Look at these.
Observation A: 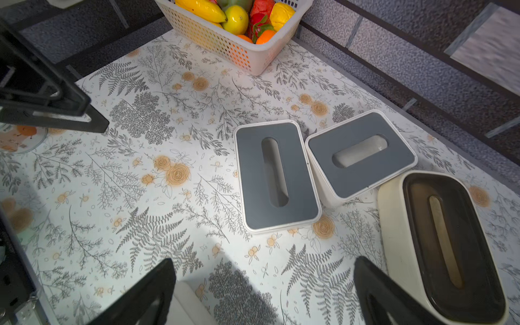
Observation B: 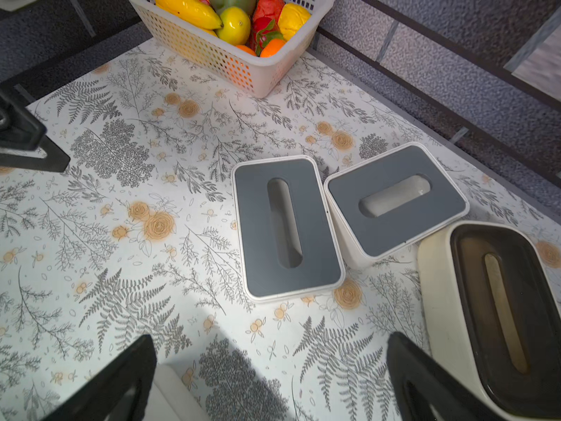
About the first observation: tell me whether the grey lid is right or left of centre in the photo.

right

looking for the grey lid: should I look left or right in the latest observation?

right

